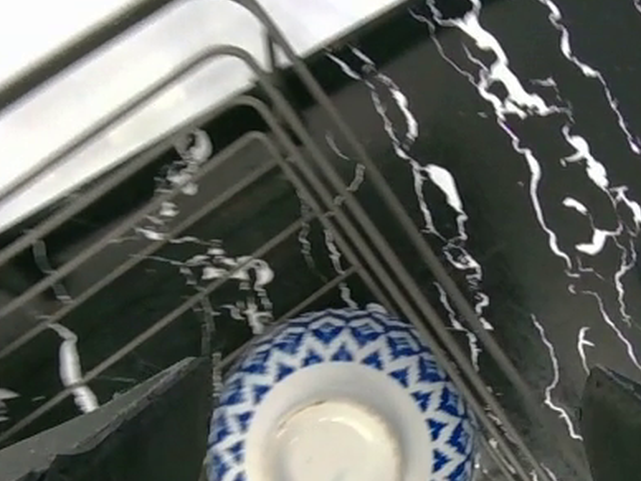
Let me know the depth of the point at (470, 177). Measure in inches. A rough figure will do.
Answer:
That's 12 inches.
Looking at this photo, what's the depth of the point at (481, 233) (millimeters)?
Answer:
Looks like 308 millimeters.
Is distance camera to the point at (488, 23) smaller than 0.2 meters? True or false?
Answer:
False
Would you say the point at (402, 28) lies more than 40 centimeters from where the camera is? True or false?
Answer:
False
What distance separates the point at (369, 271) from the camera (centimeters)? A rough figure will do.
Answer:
Close to 31 centimeters.
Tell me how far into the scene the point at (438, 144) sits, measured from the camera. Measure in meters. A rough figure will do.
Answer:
I'd say 0.32 meters.
